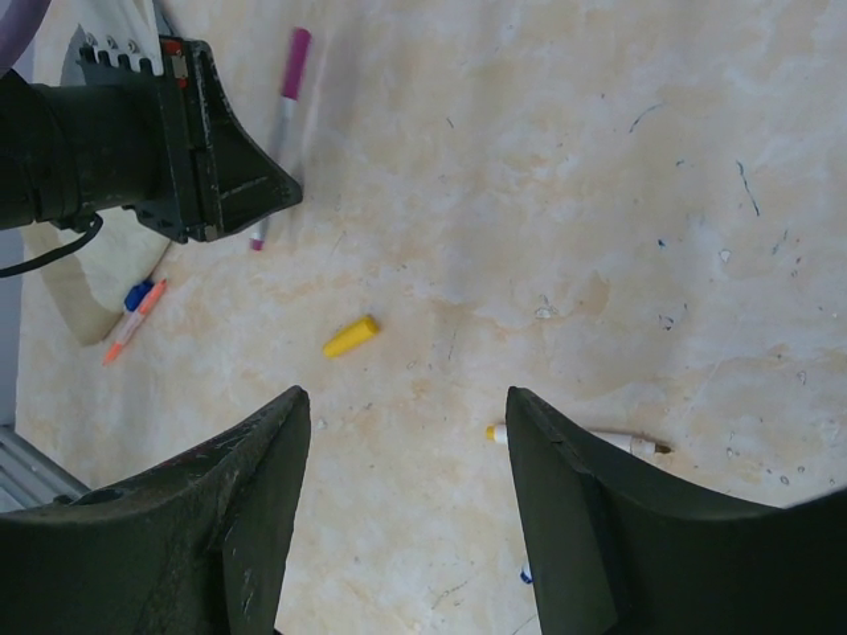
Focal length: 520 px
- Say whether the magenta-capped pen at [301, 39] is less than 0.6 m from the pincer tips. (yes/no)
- Yes.
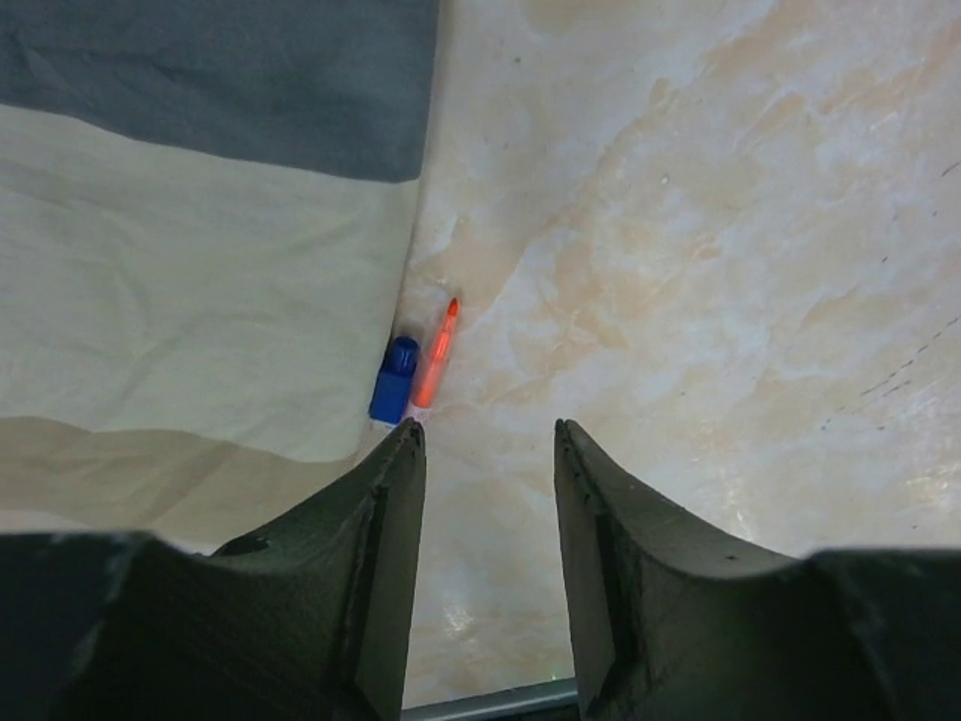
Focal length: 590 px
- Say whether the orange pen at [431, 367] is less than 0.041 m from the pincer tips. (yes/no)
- No.
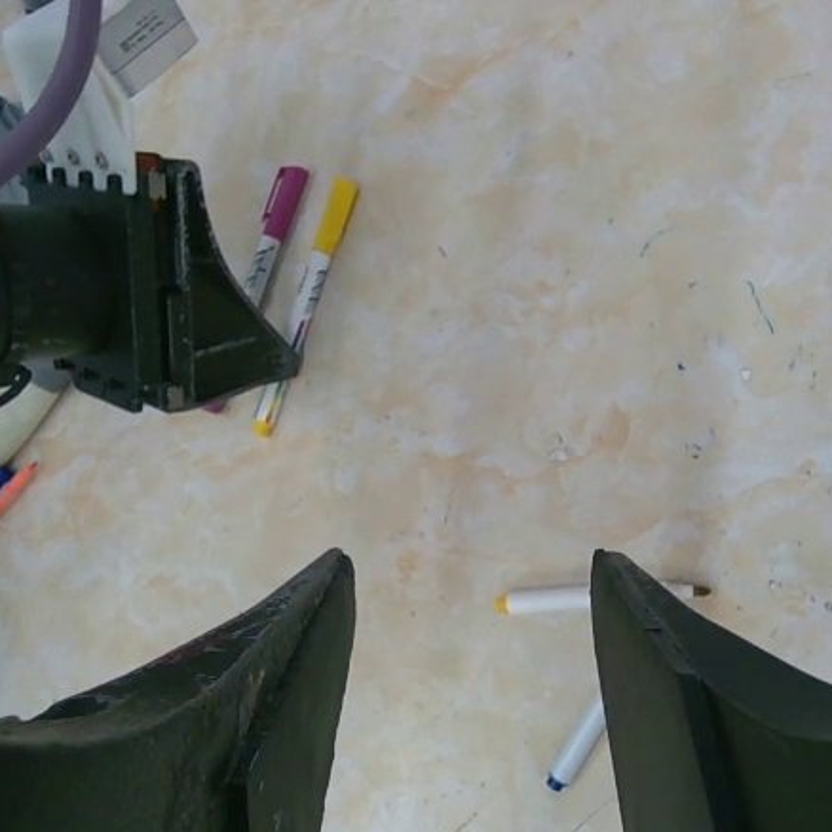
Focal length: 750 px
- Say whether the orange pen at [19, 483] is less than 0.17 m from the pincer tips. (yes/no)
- No.
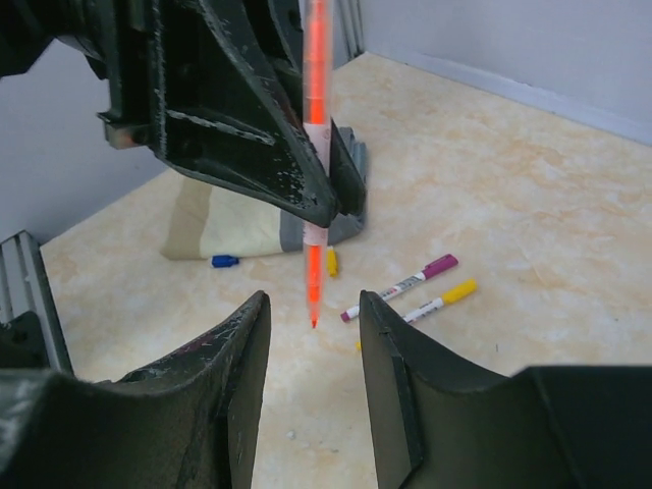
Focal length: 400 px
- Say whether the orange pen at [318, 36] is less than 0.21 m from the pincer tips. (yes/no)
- Yes.
